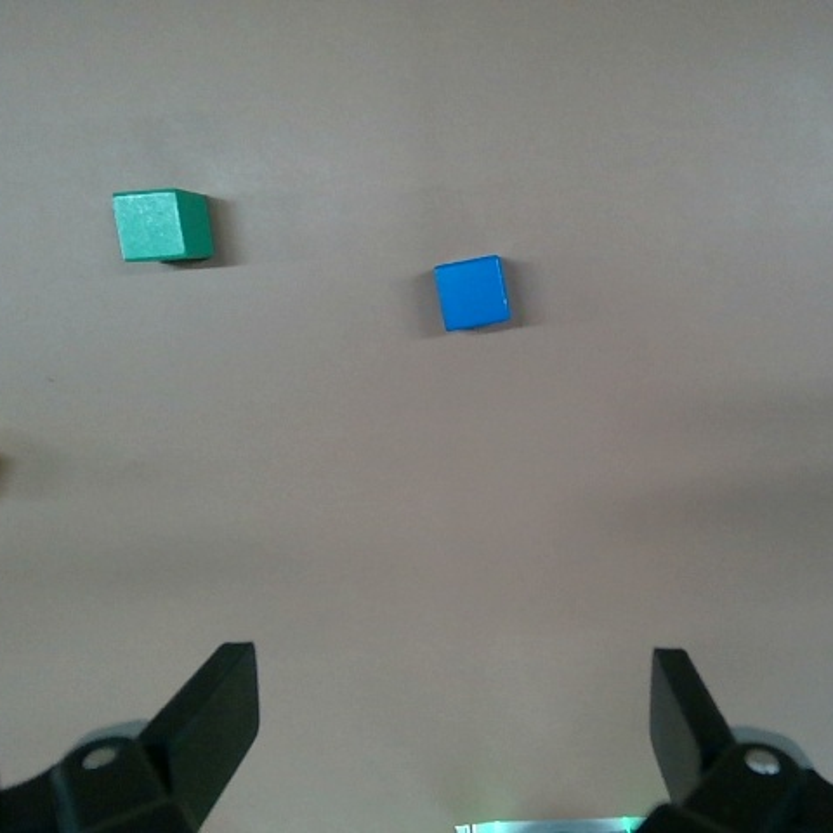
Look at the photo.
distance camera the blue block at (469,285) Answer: About 50.5 cm
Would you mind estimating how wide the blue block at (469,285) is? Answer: About 5.1 cm
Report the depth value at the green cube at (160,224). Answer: About 49.3 cm
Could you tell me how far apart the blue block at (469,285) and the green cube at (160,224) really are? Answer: About 23.3 cm
